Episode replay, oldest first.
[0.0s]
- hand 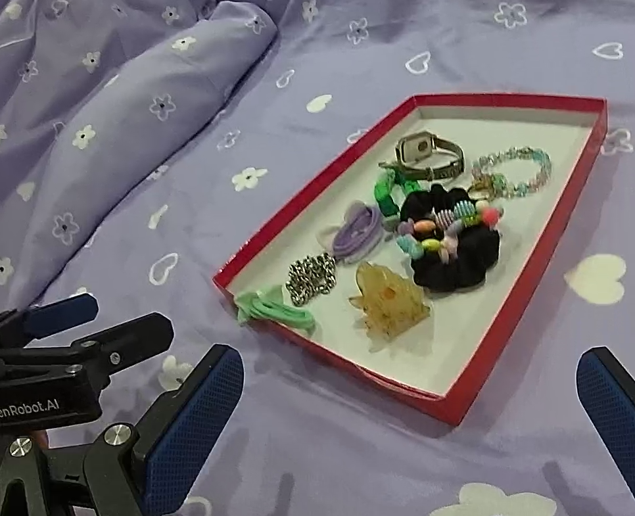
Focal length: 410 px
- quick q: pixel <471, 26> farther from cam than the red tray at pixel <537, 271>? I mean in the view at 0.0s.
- yes
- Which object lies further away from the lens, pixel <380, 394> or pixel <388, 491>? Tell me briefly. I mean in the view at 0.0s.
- Pixel <380, 394>, by depth.
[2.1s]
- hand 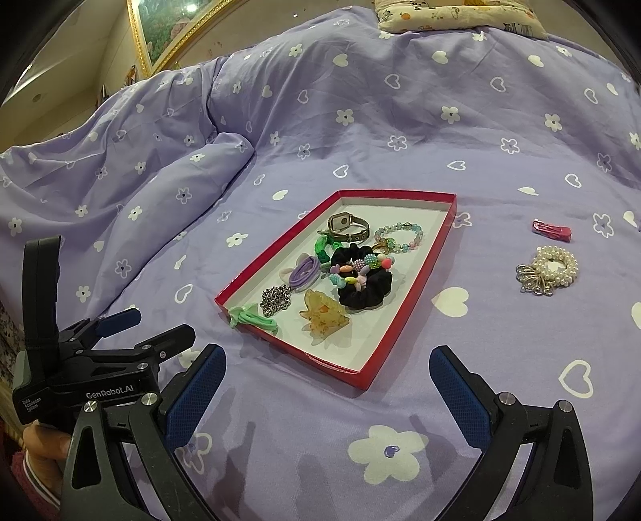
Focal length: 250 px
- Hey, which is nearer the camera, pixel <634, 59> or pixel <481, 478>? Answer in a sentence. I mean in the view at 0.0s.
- Pixel <481, 478> is closer.
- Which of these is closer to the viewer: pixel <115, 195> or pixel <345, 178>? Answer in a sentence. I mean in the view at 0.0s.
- I'd say pixel <345, 178>.
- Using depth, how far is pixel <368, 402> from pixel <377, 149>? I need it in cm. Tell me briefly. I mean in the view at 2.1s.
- Best guess: 48.1 cm.
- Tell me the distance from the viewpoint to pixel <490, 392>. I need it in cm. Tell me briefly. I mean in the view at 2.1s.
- 6.8 cm or so.
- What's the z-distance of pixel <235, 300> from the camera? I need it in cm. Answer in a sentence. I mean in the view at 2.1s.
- Its depth is about 30.0 cm.
